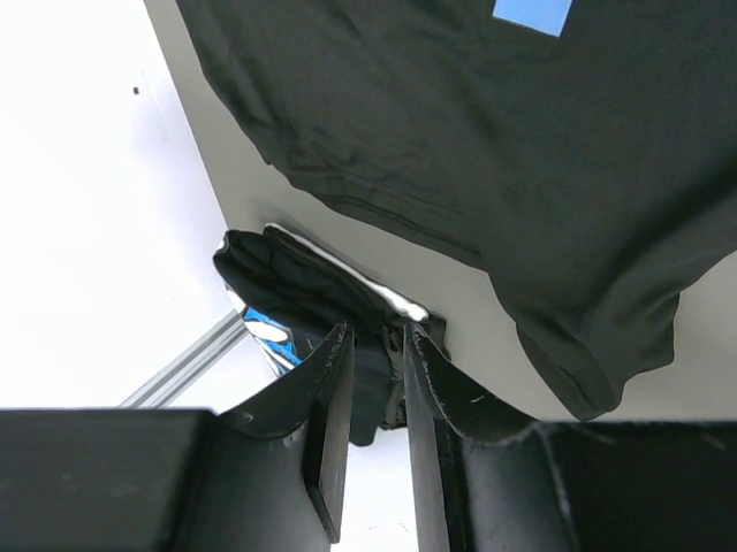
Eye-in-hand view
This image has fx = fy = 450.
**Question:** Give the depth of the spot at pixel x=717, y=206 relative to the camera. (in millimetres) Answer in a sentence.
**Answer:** The estimated depth of the spot at pixel x=717, y=206 from the camera is 183 millimetres.

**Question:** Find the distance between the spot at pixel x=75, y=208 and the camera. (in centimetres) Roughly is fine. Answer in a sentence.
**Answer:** The camera is separated from the spot at pixel x=75, y=208 by 41 centimetres.

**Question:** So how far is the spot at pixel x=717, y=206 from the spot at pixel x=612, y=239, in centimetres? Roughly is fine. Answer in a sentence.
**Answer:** Measured point to point, the spot at pixel x=717, y=206 and the spot at pixel x=612, y=239 are 5 centimetres apart.

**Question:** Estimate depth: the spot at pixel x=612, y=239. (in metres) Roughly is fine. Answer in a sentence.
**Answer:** The camera is separated from the spot at pixel x=612, y=239 by 0.23 metres.

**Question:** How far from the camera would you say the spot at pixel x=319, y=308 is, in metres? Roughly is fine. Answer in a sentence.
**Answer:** The range from the camera to the spot at pixel x=319, y=308 is 0.39 metres.

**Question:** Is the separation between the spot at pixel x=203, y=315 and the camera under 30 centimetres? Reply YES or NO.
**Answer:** NO

